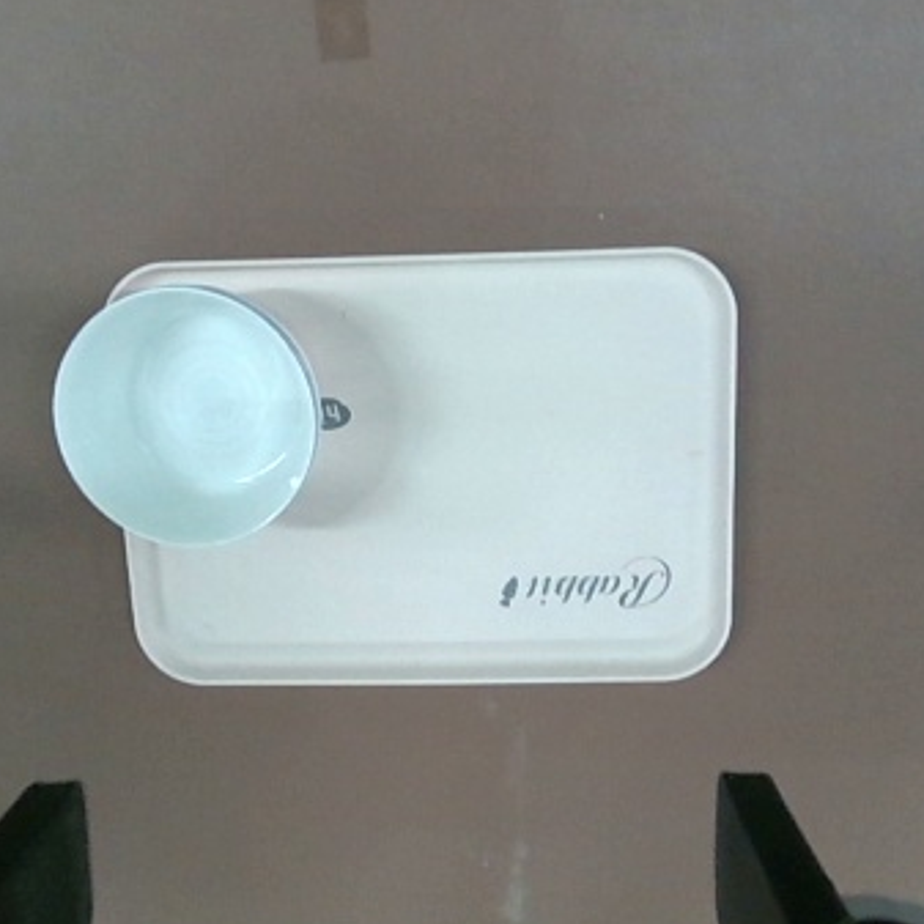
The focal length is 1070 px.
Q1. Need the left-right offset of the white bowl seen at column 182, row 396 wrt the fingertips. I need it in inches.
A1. left 5.2 inches

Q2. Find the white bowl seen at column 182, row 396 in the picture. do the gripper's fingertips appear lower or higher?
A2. lower

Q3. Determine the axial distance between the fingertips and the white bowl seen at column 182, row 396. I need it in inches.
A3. 14.1 inches

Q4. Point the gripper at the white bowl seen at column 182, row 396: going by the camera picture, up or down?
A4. up

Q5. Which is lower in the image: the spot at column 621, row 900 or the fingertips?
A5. the spot at column 621, row 900

